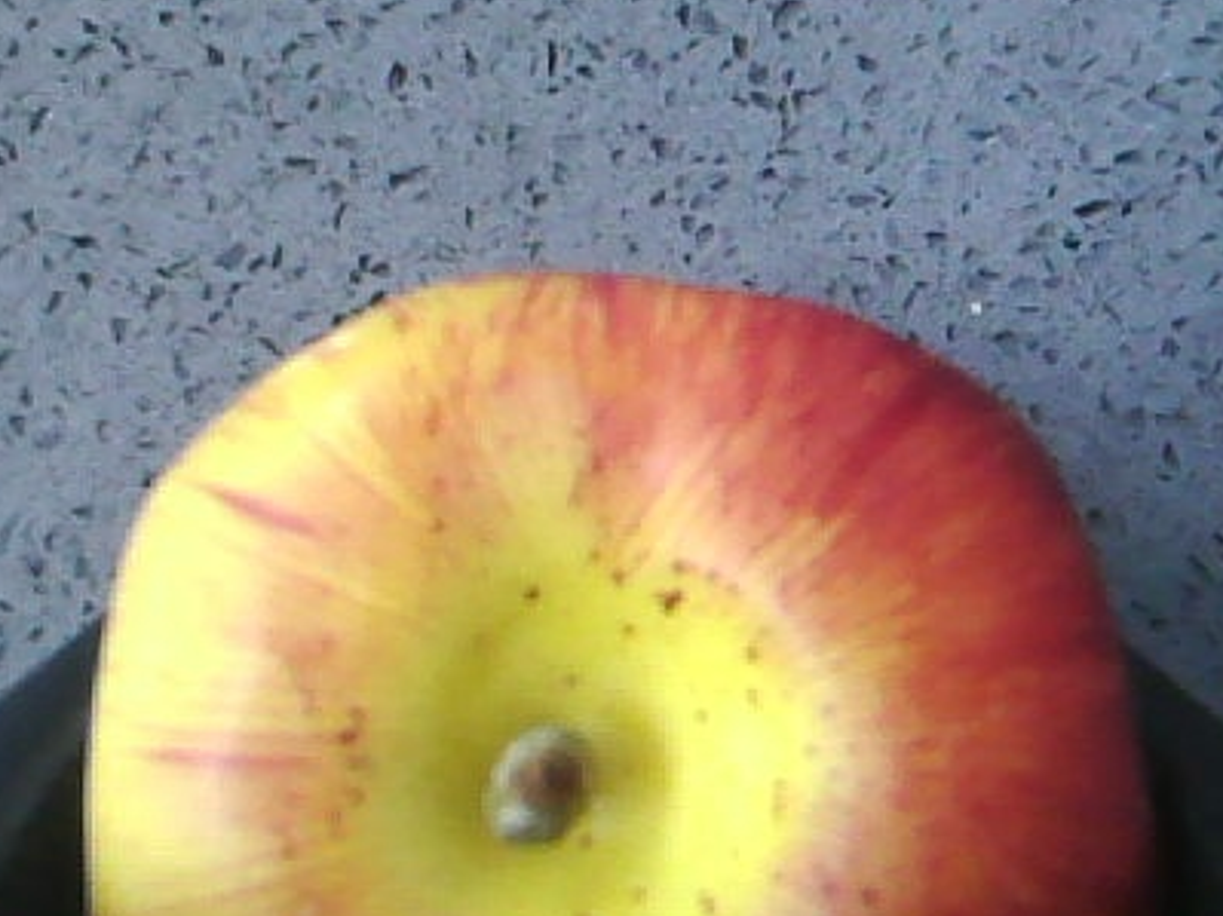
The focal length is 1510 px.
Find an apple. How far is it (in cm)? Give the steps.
Position in the image: (611, 709)
Edges: (96, 689), (1126, 689)
Size in pixels = 1126 - 96 = 1030 px
True size ≈ 5.6 cm
Distance = focal length * true size / size in pixels = 1510 * 5.6 / 1030 = 8.2 cm
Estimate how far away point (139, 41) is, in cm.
16.2
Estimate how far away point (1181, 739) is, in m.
0.09
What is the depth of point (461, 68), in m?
0.16
